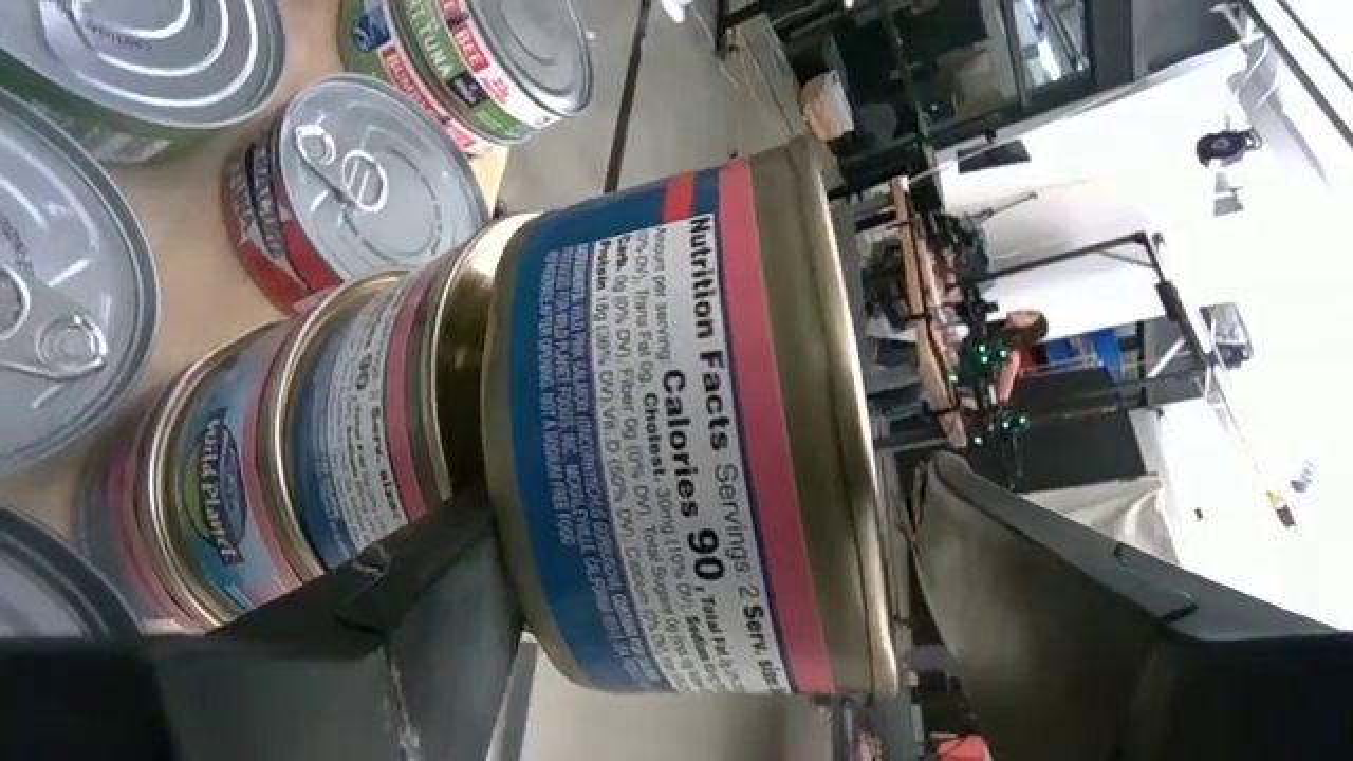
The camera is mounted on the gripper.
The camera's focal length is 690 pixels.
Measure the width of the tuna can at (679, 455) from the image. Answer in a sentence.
The width across the tuna can at (679, 455) works out to 49 millimetres.

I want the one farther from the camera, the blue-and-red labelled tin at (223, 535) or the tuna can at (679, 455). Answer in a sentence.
Of the blue-and-red labelled tin at (223, 535) and the tuna can at (679, 455), the more remote from the camera is the blue-and-red labelled tin.

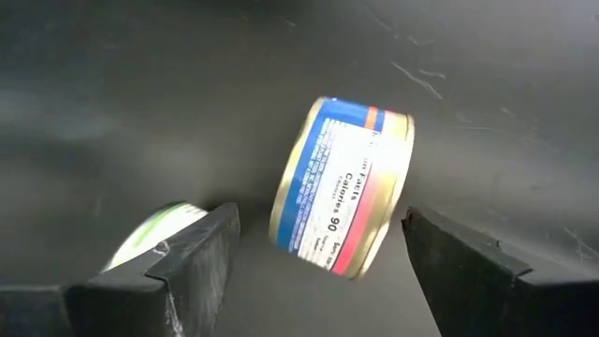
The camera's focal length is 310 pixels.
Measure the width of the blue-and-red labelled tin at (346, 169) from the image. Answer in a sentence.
The width across the blue-and-red labelled tin at (346, 169) works out to 44 millimetres.

